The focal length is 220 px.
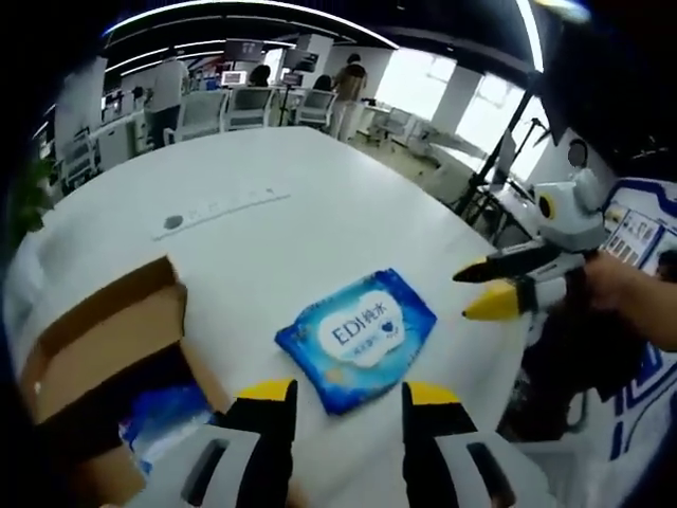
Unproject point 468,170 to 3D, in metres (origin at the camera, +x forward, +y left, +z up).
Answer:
(1.613, -1.043, 0.939)

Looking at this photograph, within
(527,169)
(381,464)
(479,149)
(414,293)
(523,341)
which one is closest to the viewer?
(381,464)

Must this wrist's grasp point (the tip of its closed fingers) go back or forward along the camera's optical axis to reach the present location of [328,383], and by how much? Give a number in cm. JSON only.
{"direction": "forward", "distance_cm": 7.1}

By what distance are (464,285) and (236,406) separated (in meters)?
0.446

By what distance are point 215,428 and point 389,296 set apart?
9.95 inches

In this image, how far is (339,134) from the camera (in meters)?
2.820

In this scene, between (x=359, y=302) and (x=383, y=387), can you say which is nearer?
(x=383, y=387)

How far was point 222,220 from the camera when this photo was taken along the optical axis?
1.128 ft

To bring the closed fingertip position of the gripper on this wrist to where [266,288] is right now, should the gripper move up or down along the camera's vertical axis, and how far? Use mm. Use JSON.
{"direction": "up", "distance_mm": 35}

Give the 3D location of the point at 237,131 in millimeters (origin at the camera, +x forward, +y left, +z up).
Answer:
(696, 469, 605)

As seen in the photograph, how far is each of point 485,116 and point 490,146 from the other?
0.621 metres

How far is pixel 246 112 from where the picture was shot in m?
1.620

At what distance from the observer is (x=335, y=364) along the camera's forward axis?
0.691 ft

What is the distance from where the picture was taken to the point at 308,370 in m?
0.199

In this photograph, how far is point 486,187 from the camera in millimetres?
635

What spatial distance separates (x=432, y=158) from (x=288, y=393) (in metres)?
4.767

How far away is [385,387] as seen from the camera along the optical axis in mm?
217

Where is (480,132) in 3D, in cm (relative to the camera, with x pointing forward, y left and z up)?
(303.5, -247.9, 273.7)

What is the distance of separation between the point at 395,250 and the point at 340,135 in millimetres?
3183

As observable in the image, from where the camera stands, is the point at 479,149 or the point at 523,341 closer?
the point at 523,341

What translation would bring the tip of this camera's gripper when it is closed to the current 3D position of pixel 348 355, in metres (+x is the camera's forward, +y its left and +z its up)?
(0.096, -0.001, -0.030)

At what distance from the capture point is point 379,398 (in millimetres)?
230

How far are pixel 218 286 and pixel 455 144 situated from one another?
15.347 feet

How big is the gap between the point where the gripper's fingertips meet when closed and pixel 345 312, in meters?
0.126

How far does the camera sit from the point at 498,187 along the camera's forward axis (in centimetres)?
70.8

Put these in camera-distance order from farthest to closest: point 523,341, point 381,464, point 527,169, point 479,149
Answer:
point 479,149, point 527,169, point 523,341, point 381,464
